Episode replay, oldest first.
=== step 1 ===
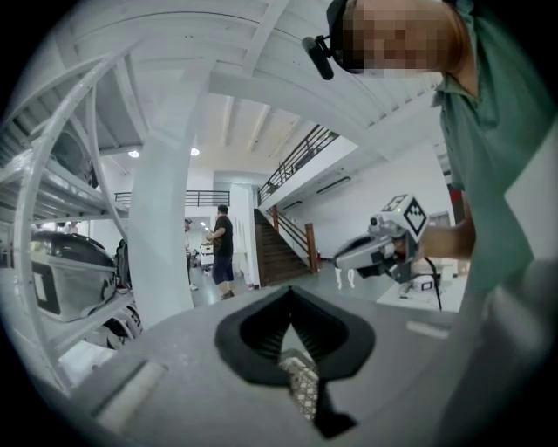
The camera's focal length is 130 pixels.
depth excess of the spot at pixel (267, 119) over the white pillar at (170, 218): 4.25 metres
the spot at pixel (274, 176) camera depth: 6.50 metres
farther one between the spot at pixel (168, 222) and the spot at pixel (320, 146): the spot at pixel (320, 146)
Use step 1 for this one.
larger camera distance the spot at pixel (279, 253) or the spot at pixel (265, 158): the spot at pixel (265, 158)
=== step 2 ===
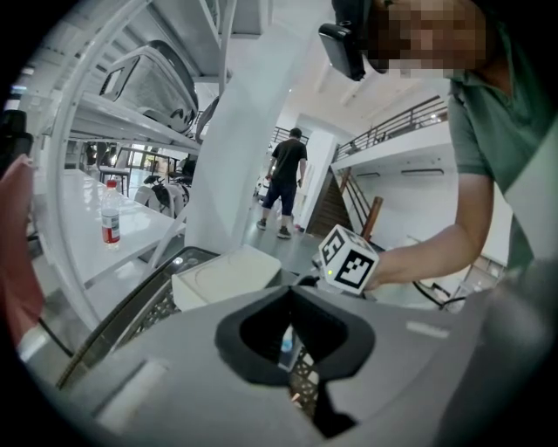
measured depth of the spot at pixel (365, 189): 4.88 metres
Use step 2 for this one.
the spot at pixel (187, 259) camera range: 0.36 metres
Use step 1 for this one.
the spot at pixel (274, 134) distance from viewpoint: 5.65 metres
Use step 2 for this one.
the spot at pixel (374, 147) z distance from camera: 3.12 metres
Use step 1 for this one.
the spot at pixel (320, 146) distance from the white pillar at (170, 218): 4.02 metres
